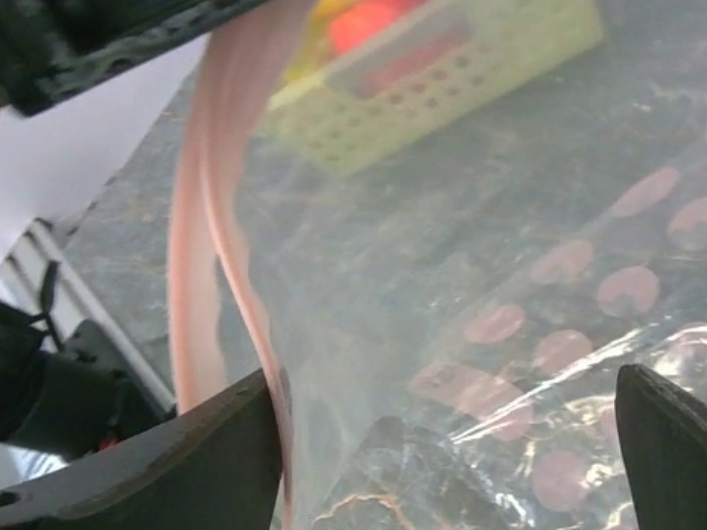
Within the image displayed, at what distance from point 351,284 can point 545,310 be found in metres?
0.129

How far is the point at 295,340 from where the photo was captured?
0.408m

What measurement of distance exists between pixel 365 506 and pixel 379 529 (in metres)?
0.014

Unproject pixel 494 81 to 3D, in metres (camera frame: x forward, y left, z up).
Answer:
(0.373, -0.081, 0.105)

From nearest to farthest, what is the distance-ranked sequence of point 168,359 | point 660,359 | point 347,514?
point 660,359, point 347,514, point 168,359

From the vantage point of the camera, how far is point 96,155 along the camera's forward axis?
2.357 ft

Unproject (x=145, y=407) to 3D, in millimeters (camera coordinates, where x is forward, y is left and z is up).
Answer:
(457, 136, -96)

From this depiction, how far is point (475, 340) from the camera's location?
32.6 cm

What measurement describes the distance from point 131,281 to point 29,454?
14.8 cm

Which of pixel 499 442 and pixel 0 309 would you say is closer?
pixel 499 442

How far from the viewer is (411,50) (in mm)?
346

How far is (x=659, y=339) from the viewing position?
266mm

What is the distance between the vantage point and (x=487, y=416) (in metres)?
0.302

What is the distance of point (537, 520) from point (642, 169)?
175 millimetres

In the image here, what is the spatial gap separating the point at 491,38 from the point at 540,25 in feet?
0.087

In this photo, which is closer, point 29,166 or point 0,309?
point 0,309

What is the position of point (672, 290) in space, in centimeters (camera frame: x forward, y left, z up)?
(27.2, -14.1, -1.1)

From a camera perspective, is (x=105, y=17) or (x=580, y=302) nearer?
(x=105, y=17)

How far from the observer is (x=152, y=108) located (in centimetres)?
70.3

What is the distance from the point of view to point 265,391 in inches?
5.20

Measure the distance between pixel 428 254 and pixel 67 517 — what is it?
1.019ft

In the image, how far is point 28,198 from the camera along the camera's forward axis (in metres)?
0.705

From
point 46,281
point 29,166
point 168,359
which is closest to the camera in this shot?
point 168,359
